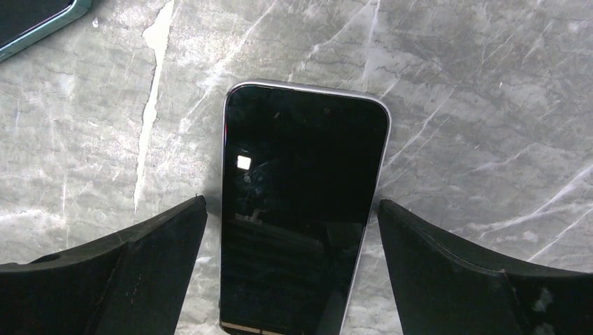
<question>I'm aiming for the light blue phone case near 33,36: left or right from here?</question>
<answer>Looks like left.</answer>
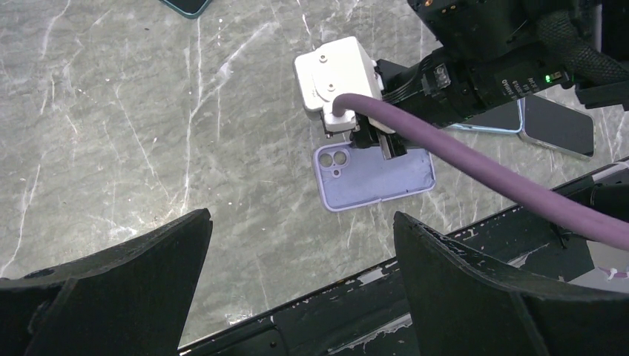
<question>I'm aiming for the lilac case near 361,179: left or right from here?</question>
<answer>Looks like right.</answer>
